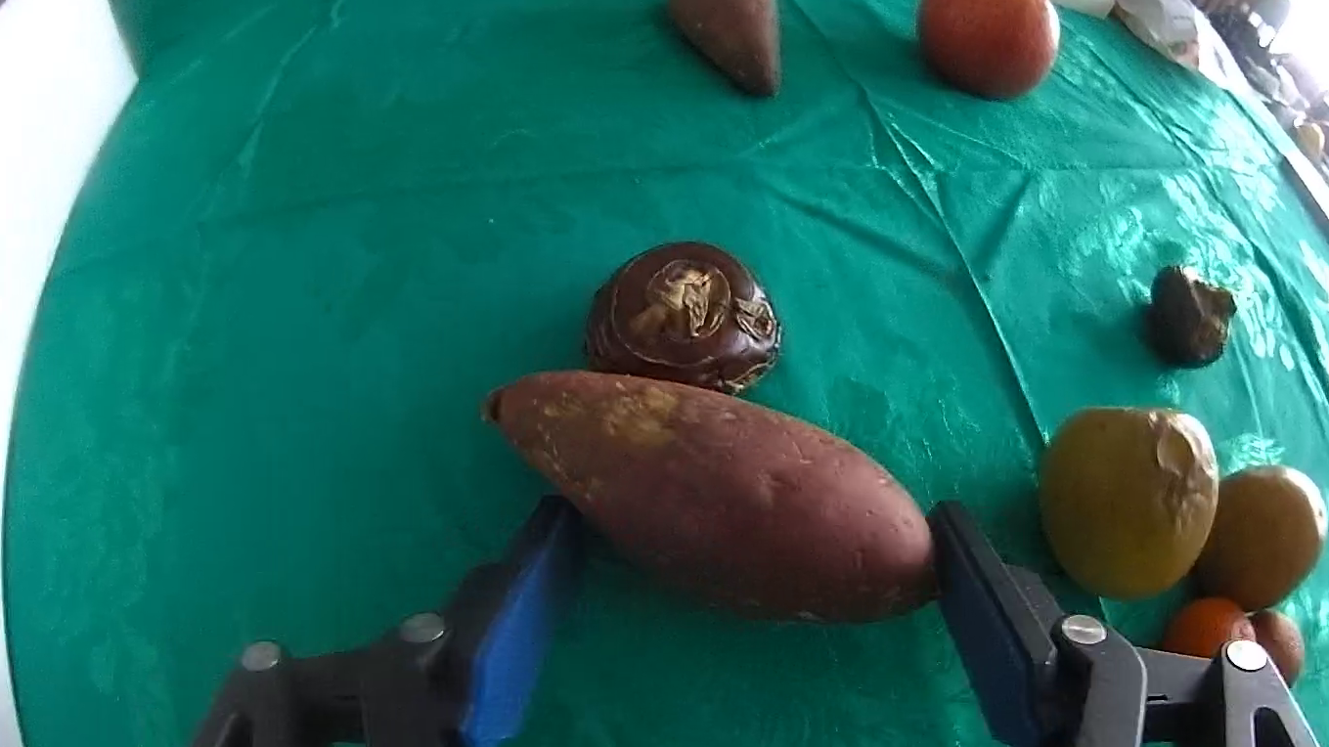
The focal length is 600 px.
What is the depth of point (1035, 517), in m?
0.147
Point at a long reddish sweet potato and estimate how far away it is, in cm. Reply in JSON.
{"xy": [719, 496], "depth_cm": 9.2}
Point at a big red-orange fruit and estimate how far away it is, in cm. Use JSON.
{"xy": [988, 26], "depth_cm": 21.4}
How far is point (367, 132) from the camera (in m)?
0.164
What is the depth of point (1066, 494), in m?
0.124
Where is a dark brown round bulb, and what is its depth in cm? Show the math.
Pixel: (685, 315)
Edge pixels: (594, 297), (780, 330)
Size in the image = √((780 − 594)² + (330 − 297)²) = 189 px
True size ≈ 4.0 cm
Depth = focal length × true size ÷ size in the image = 600 × 4.0 ÷ 189 = 12.7 cm
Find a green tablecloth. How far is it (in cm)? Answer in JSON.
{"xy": [367, 212], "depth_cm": 14.9}
